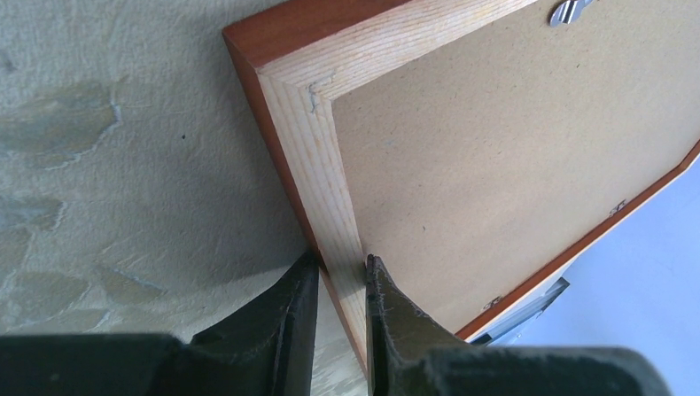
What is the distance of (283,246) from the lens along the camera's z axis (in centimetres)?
13.7

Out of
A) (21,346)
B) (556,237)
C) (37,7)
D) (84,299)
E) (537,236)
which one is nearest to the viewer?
(21,346)

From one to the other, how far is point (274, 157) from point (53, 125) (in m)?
0.047

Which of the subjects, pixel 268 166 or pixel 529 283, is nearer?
pixel 268 166

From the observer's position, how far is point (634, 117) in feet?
0.729

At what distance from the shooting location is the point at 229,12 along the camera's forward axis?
77 millimetres

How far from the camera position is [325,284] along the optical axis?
107 millimetres

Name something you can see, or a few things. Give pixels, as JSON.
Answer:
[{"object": "metal hanger", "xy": [573, 5]}]

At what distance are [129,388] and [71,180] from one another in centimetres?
6.9

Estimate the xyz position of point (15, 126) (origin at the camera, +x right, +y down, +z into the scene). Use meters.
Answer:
(-0.061, -0.013, 0.071)

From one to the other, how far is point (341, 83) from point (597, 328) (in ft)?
2.240

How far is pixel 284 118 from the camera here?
0.083 m

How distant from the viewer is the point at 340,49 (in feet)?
0.259

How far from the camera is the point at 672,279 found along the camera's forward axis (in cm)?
49.4

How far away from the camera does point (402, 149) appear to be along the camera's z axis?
125 millimetres

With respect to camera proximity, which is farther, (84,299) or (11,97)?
(84,299)

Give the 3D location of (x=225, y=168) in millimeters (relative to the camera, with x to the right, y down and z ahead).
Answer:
(-33, -8, 102)

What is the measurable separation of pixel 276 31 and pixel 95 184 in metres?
0.053
